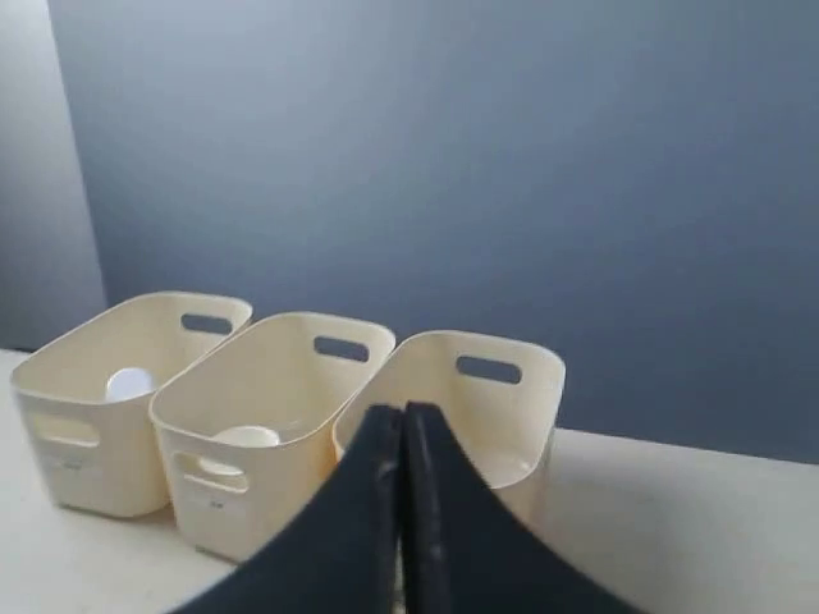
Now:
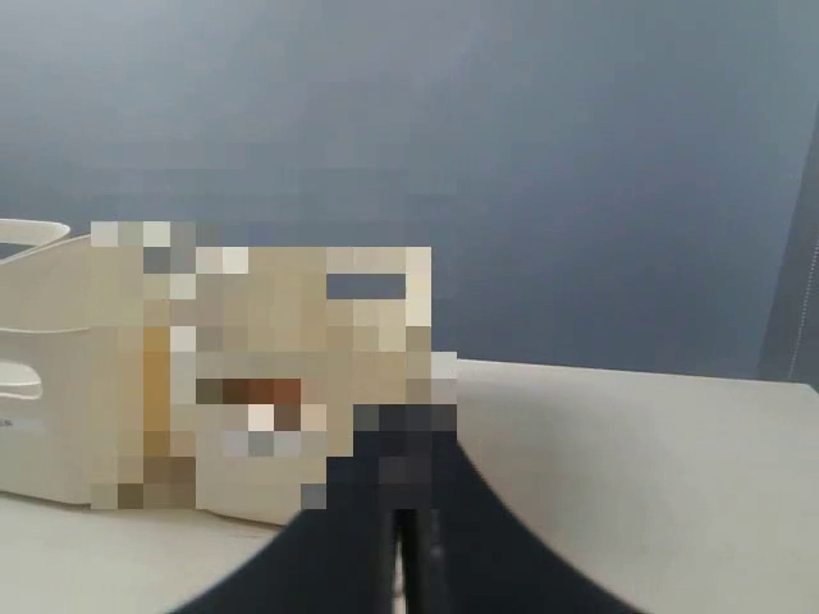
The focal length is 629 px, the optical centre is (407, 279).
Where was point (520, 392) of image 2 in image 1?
[637, 482]
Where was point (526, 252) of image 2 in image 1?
[649, 319]
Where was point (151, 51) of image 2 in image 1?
[309, 135]
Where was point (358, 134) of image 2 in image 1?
[489, 207]
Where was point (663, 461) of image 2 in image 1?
[772, 575]
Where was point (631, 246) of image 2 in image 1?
[760, 318]
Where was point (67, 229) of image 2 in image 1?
[250, 310]
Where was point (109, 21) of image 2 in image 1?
[275, 109]
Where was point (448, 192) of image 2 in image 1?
[573, 260]
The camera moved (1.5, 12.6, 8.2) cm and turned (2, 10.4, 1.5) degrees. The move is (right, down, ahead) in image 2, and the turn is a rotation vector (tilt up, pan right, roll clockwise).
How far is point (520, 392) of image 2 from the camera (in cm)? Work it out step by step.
Same point in image 1: (637, 482)
Lens distortion: small
Corrected for the turn = (637, 482) rotated by (-2, -10.4, -1.5) degrees = (521, 492)
Parallax in y = 492 - 392 = 100 px
Pixels from centre = 492 - 279 = 213 px
Depth = (focal length · move down - pixels from centre · move ahead) / parallax = (629 · 12.6 - 213 · 8.2) / 100 = (7925.4 - 1746.6) / 100 = 6178.8 / 100 = 61.8 cm
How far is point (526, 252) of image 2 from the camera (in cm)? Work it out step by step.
Same point in image 1: (649, 319)
Lens distortion: small
Corrected for the turn = (649, 319) rotated by (-2, -10.4, -1.5) degrees = (527, 334)
Parallax in y = 334 - 252 = 82 px
Pixels from centre = 334 - 279 = 55 px
Depth = (focal length · move down - pixels from centre · move ahead) / parallax = (629 · 12.6 - 55 · 8.2) / 82 = (7925.4 - 451) / 82 = 7474.4 / 82 = 91.2 cm
